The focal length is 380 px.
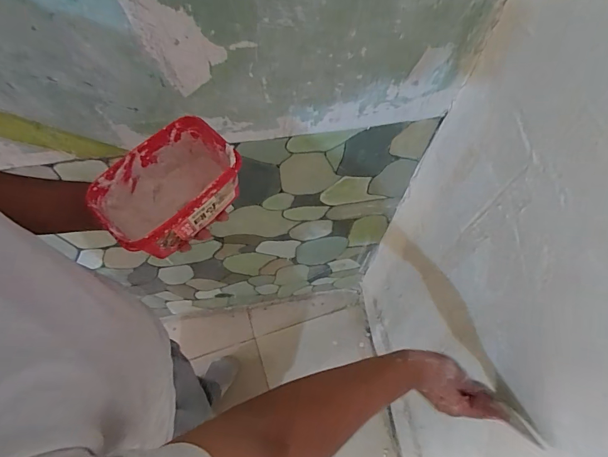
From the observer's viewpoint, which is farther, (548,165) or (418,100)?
(418,100)

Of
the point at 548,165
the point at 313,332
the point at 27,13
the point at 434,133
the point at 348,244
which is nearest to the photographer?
the point at 27,13

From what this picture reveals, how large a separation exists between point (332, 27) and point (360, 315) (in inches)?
47.21

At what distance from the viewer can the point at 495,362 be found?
2.001ft

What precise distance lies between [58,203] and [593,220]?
600mm

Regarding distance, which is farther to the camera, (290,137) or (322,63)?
(290,137)

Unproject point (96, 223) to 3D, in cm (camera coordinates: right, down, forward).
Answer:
(-26.4, -0.6, 48.5)

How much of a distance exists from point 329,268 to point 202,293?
17.00 inches

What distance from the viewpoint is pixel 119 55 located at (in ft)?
1.450

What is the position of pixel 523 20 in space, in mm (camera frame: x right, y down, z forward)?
(258, -245, 451)

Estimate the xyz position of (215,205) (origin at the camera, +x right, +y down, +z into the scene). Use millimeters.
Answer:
(-105, -27, 453)

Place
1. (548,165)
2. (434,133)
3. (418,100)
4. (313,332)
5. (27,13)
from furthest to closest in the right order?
(313,332), (434,133), (418,100), (548,165), (27,13)

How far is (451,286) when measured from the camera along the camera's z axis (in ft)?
2.373

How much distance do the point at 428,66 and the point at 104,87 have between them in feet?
1.428

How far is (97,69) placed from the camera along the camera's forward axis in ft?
1.490

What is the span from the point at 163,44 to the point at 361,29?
0.771ft

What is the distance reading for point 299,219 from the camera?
0.916m

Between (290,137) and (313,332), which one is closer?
(290,137)

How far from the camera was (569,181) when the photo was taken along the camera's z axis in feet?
1.346

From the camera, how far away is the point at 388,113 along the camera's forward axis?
624 mm

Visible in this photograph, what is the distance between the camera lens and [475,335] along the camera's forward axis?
0.673 metres

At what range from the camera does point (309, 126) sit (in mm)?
618

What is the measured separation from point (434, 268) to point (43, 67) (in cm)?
72.2
